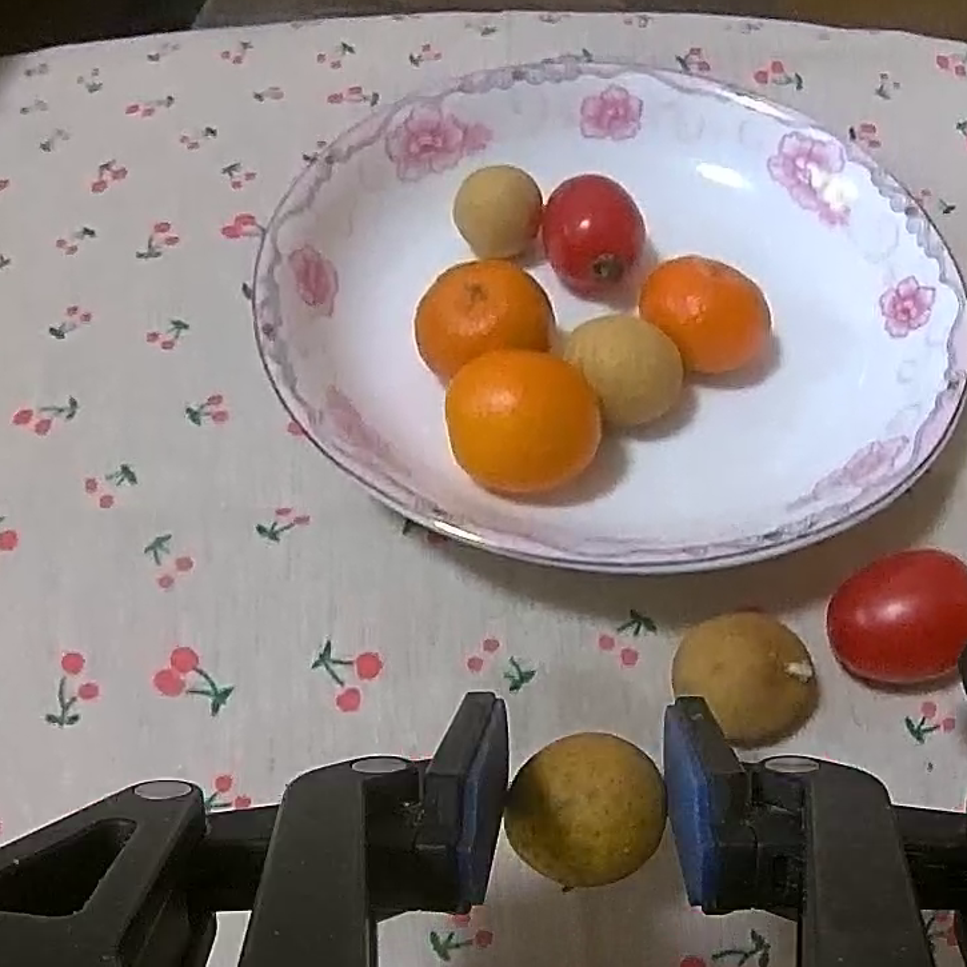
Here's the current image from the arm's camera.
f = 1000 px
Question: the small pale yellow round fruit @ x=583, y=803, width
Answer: 2.5 cm.

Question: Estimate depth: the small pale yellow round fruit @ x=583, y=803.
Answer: 14.3 cm.

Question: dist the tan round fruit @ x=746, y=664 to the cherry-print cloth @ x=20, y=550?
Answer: 17.9 cm.

